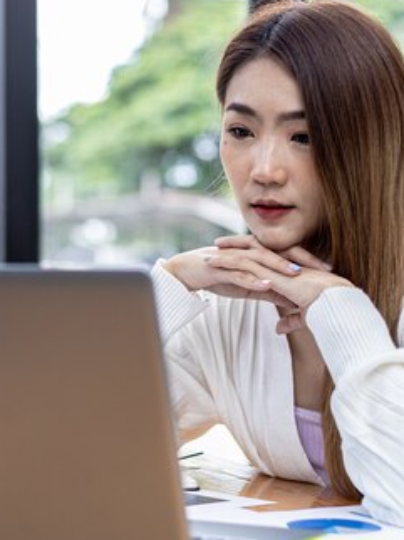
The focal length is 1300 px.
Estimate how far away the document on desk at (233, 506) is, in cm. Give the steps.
Endpoints: (183, 496), (273, 502)
Physical span ≈ 9.1 cm
Span in the image = √((273 - 183)² + (502 - 496)²) = 90 px
Distance = focal length · physical span / span in the image = 1300 · 9.1 / 90 = 131.4 cm
